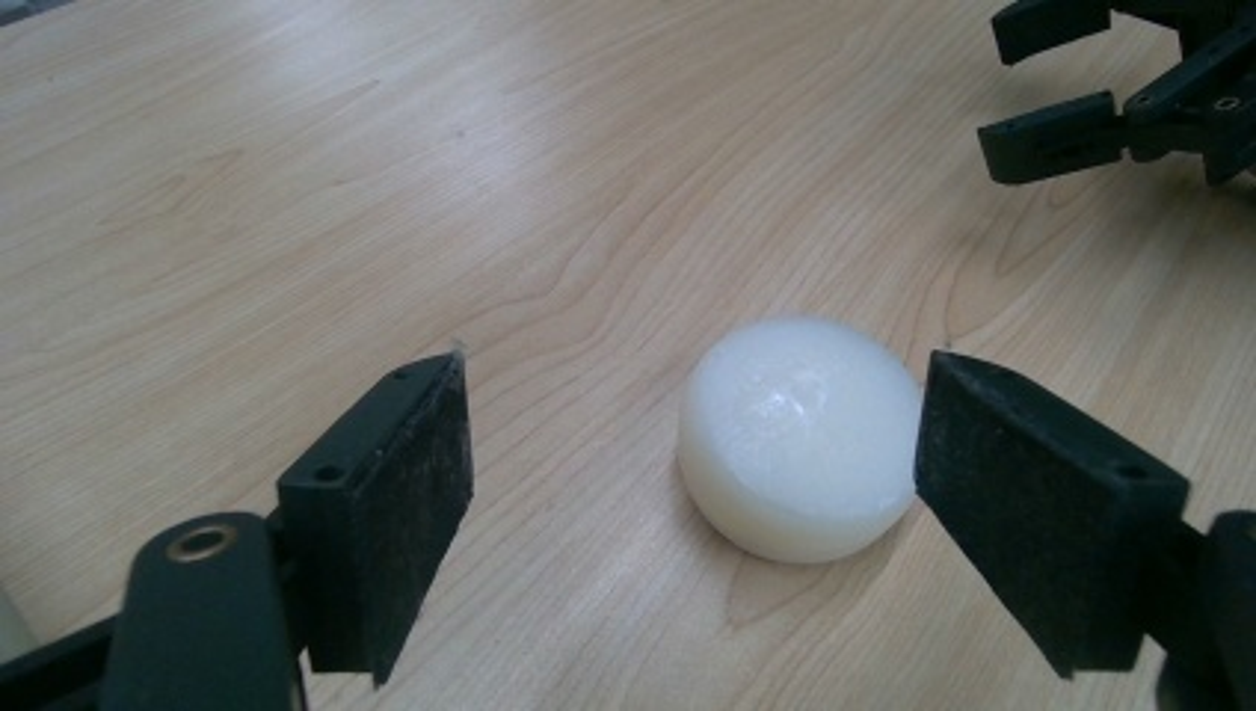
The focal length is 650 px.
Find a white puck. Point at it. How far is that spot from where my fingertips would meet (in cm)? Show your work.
Where the fingertips would meet: pixel (683, 398), depth ≈ 11.4 cm
White puck: pixel (801, 436), depth ≈ 15.9 cm
Ahead = object depth - fingertip depth = 15.9 - 11.4 = 4.5 cm
Right of the fingertips ≈ 3.3 cm
Down from the fingertips ≈ 1.3 cm
Straight-line distance = sqrt(ahead^2 + right^2 + down^2) = sqrt(4.5^2 + 3.3^2 + 1.3^2) = 5.7 cm
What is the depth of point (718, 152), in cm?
27.8
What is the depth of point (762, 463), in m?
0.157
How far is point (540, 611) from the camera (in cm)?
17.1
